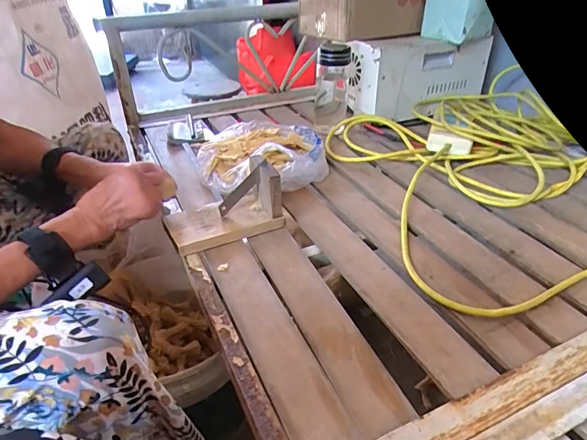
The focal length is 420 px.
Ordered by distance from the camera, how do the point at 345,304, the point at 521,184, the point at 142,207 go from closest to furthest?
the point at 142,207 < the point at 521,184 < the point at 345,304

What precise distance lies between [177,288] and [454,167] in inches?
21.80

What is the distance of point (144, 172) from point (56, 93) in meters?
0.39

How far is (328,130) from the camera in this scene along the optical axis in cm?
91.1

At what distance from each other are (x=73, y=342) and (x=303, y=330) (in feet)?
0.76

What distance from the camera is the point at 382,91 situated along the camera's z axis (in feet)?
2.94

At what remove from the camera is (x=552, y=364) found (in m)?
0.42

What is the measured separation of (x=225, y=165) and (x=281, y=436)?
1.598ft

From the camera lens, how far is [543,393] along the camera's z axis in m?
0.40

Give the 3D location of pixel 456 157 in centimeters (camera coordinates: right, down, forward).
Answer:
(29.7, -11.5, 76.6)

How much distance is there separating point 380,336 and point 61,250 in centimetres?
66.1

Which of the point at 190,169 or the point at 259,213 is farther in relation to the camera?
the point at 190,169

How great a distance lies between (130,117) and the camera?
3.282ft

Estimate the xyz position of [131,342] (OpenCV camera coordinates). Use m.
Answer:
(-0.142, 0.107, 0.369)

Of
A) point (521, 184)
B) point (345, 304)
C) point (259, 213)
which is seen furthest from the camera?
point (345, 304)

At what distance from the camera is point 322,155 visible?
2.499 feet

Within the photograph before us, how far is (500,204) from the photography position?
0.65 meters

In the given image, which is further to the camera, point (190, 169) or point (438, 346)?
point (190, 169)

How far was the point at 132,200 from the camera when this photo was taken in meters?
0.50

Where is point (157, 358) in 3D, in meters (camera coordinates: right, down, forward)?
(-0.201, 0.204, 0.617)

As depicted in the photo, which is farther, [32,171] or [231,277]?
[32,171]

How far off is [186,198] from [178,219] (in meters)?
0.13

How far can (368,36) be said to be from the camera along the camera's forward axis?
3.000 ft
